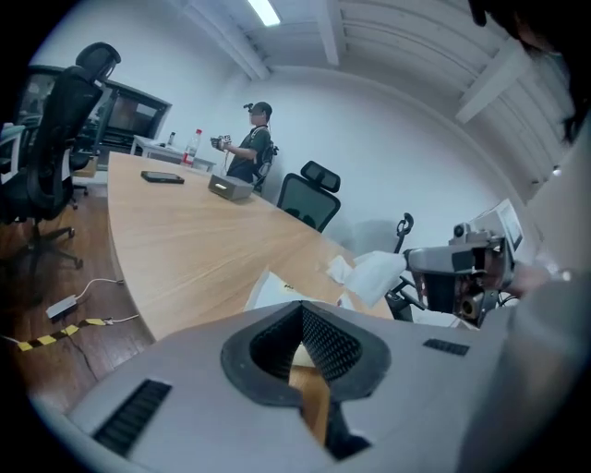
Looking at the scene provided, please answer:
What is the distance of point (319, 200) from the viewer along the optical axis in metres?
1.150

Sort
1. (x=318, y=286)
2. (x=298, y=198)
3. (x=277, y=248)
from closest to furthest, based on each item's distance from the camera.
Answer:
(x=318, y=286) < (x=277, y=248) < (x=298, y=198)

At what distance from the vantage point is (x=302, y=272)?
1.021 ft

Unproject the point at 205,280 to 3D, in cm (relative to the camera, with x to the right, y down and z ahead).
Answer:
(-12.3, 6.1, 16.1)

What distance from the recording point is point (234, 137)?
1744 mm

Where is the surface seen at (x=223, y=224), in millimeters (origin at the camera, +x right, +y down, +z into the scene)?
(-187, -27, 324)

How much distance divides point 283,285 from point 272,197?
1.678m

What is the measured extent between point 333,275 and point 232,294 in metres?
0.252

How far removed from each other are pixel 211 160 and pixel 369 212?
2314 millimetres

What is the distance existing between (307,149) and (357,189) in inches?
30.27

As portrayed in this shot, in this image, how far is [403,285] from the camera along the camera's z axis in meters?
1.275

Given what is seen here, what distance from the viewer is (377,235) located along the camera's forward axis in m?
1.411

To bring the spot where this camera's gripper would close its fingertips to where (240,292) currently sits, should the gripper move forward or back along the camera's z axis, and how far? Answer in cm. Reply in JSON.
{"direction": "forward", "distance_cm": 6.6}

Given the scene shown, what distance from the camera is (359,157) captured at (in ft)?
4.459

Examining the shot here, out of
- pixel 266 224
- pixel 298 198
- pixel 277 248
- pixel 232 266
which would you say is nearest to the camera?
pixel 232 266

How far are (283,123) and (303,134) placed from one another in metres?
0.355

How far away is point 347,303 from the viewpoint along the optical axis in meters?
0.203

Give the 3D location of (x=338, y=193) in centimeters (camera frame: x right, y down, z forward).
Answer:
(45.7, -46.2, 148.8)

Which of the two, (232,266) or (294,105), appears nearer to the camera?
(232,266)

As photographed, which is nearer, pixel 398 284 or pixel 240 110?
pixel 398 284

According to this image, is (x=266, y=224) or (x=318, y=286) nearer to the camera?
(x=318, y=286)

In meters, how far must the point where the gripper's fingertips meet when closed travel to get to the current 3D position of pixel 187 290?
0.140

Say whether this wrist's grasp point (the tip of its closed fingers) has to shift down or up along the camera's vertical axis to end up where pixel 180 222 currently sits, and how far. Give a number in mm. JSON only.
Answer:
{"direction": "up", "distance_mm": 79}

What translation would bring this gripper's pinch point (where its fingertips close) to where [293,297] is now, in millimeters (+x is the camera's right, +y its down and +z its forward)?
(-13, 23, 52)

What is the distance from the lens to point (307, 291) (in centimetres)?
25.2

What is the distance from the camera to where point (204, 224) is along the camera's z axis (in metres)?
0.278

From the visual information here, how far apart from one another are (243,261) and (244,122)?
2379 millimetres
